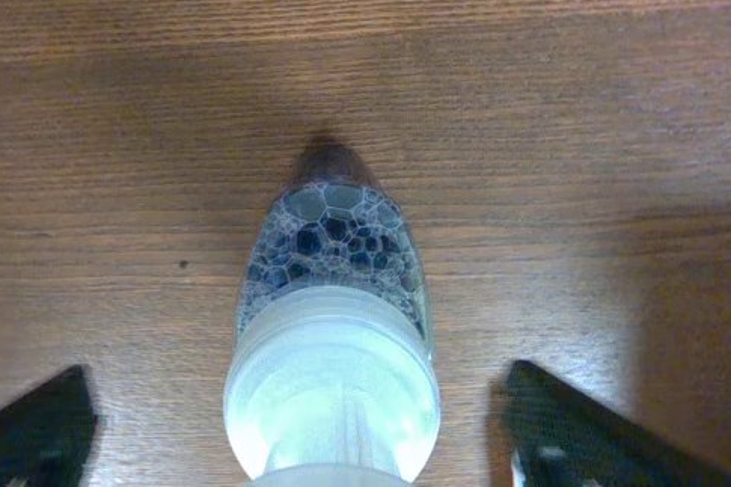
<question>From the wrist camera's point of view, how high or low is the bottle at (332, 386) relative to the gripper's aim, in millimetres?</question>
<answer>up: 10 mm</answer>
<question>Which way, and how far, should the hand shift sideways to be centered on the bottle, in millimetres?</question>
<answer>right: 5 mm</answer>
<question>From this vantage point, how far off is the bottle, in millimetres?</question>
<answer>approximately 83 mm</answer>
